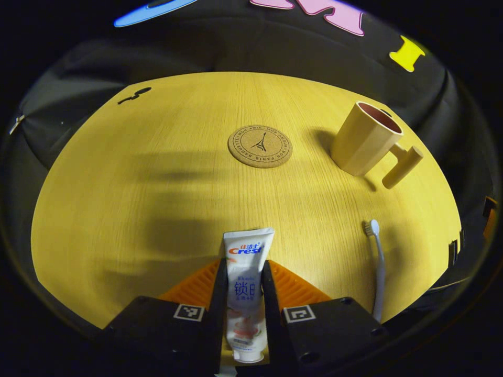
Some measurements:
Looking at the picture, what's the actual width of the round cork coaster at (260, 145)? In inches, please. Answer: Around 3.7 in
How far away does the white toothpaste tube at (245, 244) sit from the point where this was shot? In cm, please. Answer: Around 12.5 cm
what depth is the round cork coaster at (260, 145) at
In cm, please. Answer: Around 23.0 cm
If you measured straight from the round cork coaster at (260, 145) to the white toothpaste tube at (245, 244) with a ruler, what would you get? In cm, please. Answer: Around 16.3 cm
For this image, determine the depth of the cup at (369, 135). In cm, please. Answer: Around 14.7 cm
